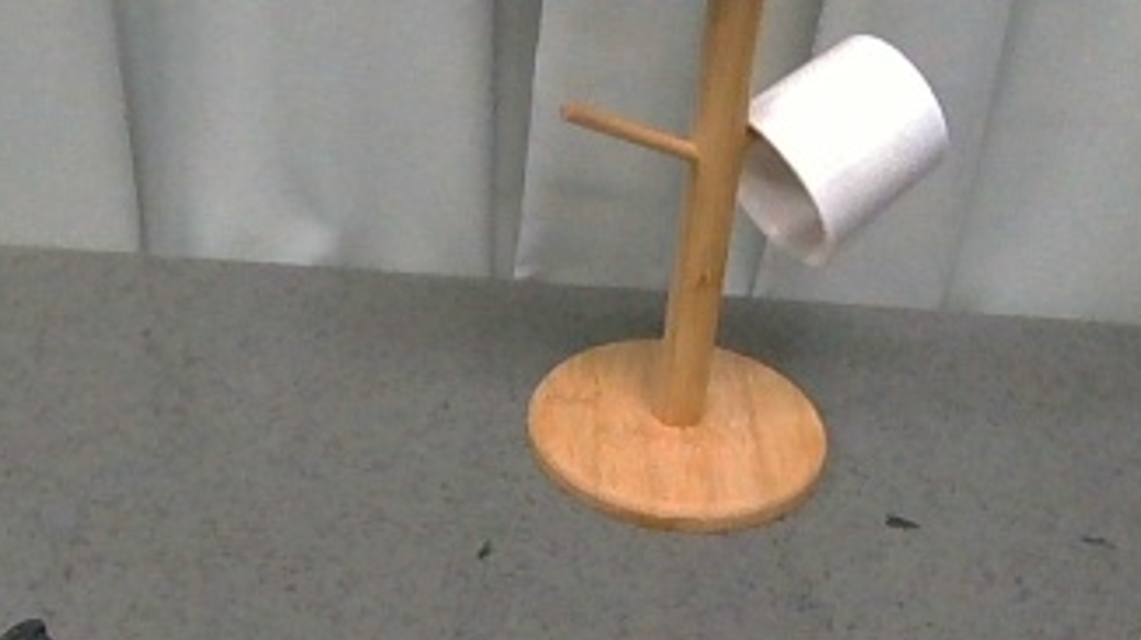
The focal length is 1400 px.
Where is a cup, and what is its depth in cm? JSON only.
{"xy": [848, 127], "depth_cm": 52.7}
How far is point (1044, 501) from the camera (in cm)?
59.6
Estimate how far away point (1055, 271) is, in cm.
72.2
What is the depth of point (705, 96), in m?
0.52
